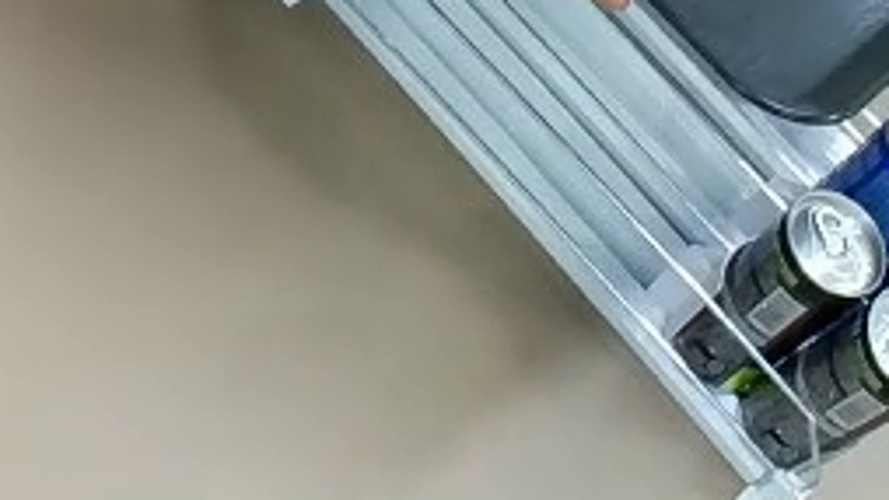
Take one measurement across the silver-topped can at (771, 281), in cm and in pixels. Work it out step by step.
True size: about 4.8 cm
Edge pixels: (743, 248), (811, 329)
Apparent size = sqrt((811 - 743)^2 + (329 - 248)^2) = 106 px
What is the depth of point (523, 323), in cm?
61.6
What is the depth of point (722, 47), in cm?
43.5
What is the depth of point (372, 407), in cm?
57.9
